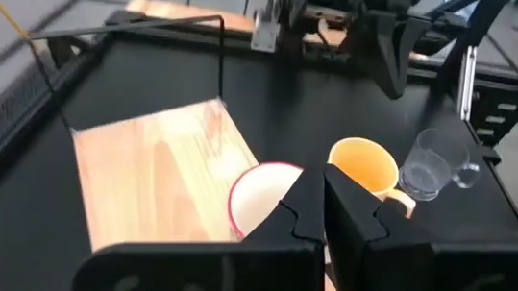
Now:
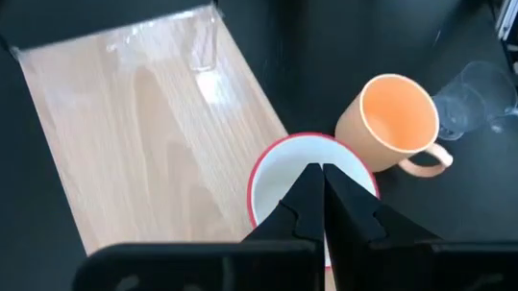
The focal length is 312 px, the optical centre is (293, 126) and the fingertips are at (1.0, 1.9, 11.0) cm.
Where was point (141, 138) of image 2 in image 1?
[154, 191]
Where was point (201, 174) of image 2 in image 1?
[199, 218]
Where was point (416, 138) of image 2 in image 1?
[382, 186]
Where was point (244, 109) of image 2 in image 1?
[238, 169]
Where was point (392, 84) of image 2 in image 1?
[358, 145]
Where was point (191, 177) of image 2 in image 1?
[191, 220]
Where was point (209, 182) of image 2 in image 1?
[205, 225]
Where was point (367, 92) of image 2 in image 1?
[336, 151]
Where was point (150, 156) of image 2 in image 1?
[159, 204]
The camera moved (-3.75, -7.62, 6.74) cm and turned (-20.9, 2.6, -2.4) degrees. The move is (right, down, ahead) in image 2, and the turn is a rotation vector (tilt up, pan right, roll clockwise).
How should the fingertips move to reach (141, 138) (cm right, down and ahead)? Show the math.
Same point in image 1: (154, 191)
Lens distortion: small
Without the rotation = (154, 191) rotated by (20.9, -2.6, 2.4) degrees = (137, 70)
Shift in y = 70 - 138 = -68 px
Pixels from centre = 70 - 126 = -56 px
Depth = (focal length * move down - pixels from centre * move ahead) / shift = (312 * (-7.62) - (-56) * 6.74) / (-68) = (-2377.44 - (-377.44)) / (-68) = -2000 / (-68) = 29.4 cm
Right of the camera = (x - centre x) * depth / focal length = (141 - 293) * 29.4 / 312 = -14.3 cm
Down from the camera = (y - centre y) * depth / focal length = (138 - 126) * 29.4 / 312 = 1.1 cm
From the fingertips = (right, down, depth) - fingertips = (-14.3, 1.1, 29.4) - (1.0, 1.9, 11.0) = (-15.3, -0.8, 18.4) cm
Between the fingers? no
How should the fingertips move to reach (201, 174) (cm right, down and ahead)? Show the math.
Same point in image 1: (199, 218)
Lens distortion: small
Without the rotation = (199, 218) rotated by (20.9, -2.6, 2.4) degrees = (186, 98)
Shift in y = 98 - 174 = -76 px
Pixels from centre = 98 - 126 = -28 px
Depth = (focal length * move down - pixels from centre * move ahead) / shift = (312 * (-7.62) - (-28) * 6.74) / (-76) = (-2377.44 - (-188.72)) / (-76) = -2188.72 / (-76) = 28.8 cm
Right of the camera = (x - centre x) * depth / focal length = (201 - 293) * 28.8 / 312 = -8.5 cm
Down from the camera = (y - centre y) * depth / focal length = (174 - 126) * 28.8 / 312 = 4.4 cm
From the fingertips = (right, down, depth) - fingertips = (-8.5, 4.4, 28.8) - (1.0, 1.9, 11.0) = (-9.5, 2.5, 17.8) cm
Between the fingers? no
